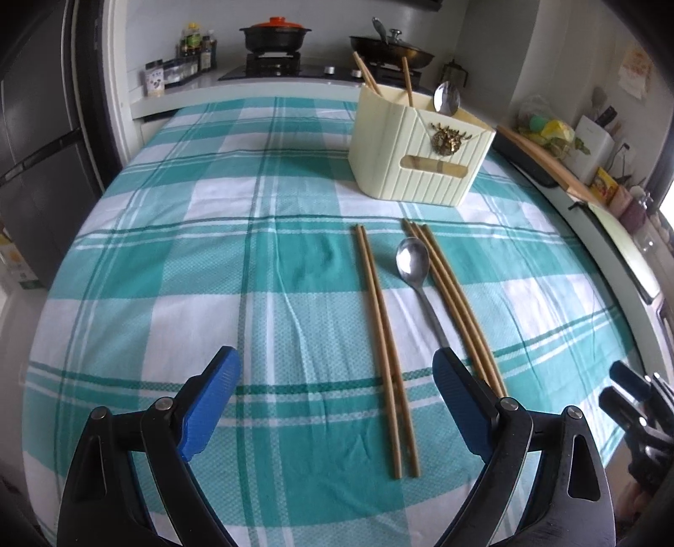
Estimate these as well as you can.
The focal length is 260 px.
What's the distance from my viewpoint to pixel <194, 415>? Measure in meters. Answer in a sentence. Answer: Pixel <194, 415> lies at roughly 0.067 metres from the camera.
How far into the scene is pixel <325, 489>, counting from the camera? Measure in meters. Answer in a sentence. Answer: In camera coordinates, pixel <325, 489> has a depth of 0.121 metres.
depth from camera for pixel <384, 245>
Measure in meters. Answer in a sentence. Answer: From the lens, pixel <384, 245> is about 0.259 metres away.
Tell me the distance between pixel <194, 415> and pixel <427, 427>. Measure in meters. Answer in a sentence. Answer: A straight line from pixel <194, 415> to pixel <427, 427> would be 0.153 metres long.
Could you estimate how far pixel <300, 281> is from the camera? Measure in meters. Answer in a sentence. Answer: From where the picture was taken, pixel <300, 281> is about 0.218 metres away.
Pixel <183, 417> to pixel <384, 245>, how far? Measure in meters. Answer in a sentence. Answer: The segment joining pixel <183, 417> and pixel <384, 245> has a length of 0.232 metres.
